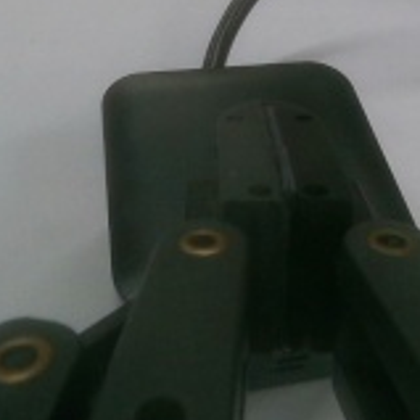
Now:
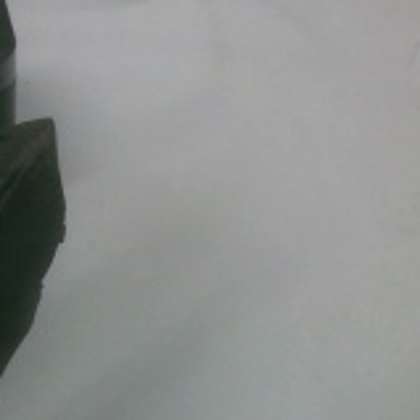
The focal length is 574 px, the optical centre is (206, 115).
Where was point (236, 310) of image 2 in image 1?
out of view
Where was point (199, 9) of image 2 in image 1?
out of view
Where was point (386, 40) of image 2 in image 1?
out of view
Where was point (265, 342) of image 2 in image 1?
out of view
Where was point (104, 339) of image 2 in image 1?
out of view
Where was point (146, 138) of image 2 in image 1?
out of view
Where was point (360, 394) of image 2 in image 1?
out of view
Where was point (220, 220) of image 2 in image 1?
out of view
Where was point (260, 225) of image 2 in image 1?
out of view
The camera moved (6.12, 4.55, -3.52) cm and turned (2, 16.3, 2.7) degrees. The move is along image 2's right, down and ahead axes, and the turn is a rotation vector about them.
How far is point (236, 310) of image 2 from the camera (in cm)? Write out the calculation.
Same point in image 1: out of view, so can't triangulate
Depth ≈ 17.7 cm
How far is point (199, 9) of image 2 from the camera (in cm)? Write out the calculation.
Same point in image 1: out of view, so can't triangulate
Depth ≈ 28.7 cm
